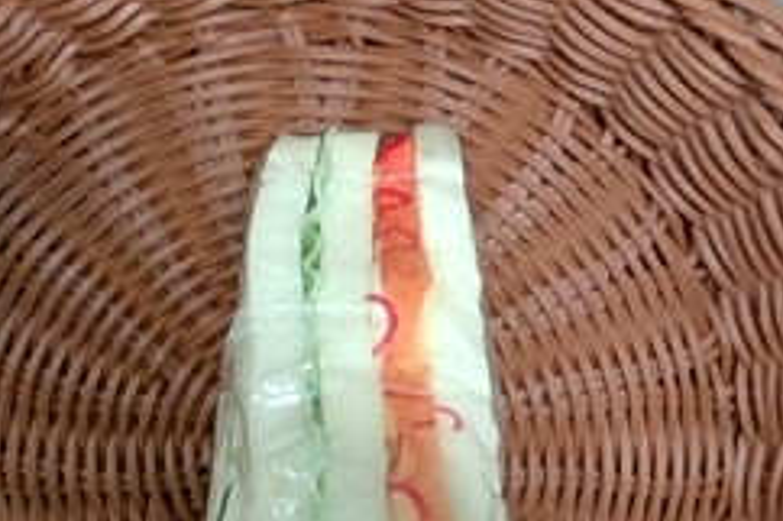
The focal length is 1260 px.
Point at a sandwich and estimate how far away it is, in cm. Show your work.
Pixel: (360, 467)
Endpoints: (212, 495), (504, 456)
Size in pixels = √((504 − 212)² + (495 − 456)²) = 295 px
Physical size ≈ 5.9 cm
Distance = focal length × physical size / size in pixels = 1260 × 5.9 / 295 = 25.2 cm
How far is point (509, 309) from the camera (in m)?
0.319
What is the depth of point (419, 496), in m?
0.234
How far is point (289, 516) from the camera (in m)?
0.234
